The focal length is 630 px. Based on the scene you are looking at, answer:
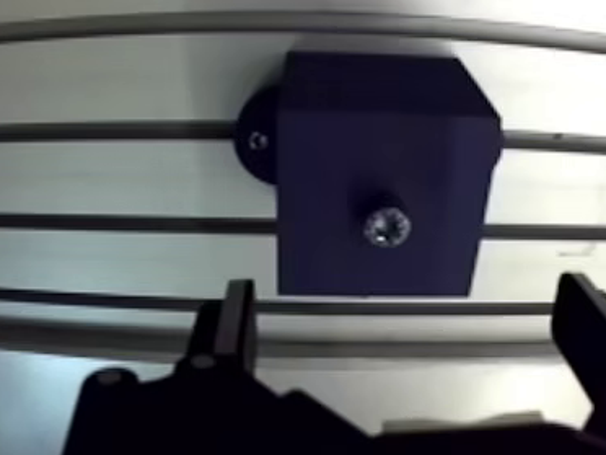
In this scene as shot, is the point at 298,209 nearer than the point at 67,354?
Yes

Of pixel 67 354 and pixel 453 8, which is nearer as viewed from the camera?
pixel 453 8

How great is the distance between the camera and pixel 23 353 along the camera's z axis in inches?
13.30

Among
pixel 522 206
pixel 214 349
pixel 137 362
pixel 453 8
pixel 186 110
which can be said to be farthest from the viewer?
pixel 137 362

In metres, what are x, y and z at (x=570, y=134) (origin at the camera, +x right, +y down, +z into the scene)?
(0.127, -0.044, 0.275)

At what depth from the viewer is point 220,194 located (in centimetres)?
29.4

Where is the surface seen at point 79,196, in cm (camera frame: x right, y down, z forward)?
(-11.1, -1.5, 29.5)

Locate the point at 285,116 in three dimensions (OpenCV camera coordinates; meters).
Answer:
(-0.005, -0.036, 0.199)

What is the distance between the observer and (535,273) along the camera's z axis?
1.037 feet

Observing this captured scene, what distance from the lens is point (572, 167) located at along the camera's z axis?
0.929ft

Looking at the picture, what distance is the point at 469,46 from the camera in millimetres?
254

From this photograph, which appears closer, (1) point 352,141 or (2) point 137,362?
(1) point 352,141

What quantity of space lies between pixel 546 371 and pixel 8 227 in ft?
1.033

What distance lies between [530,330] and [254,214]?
6.72 inches

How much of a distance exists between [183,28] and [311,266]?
0.117 meters

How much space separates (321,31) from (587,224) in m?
0.168

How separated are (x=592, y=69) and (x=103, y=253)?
10.10 inches

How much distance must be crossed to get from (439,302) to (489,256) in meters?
0.038

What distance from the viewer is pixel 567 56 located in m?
0.254

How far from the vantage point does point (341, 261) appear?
0.748 ft

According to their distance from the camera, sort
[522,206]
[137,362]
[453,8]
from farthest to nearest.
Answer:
[137,362] > [522,206] > [453,8]

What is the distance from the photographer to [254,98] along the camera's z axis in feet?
0.860

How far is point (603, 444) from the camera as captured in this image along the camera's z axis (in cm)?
8.6
